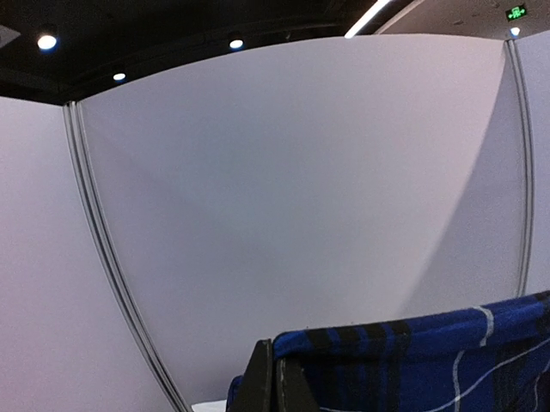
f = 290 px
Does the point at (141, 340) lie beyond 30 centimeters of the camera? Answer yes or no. yes
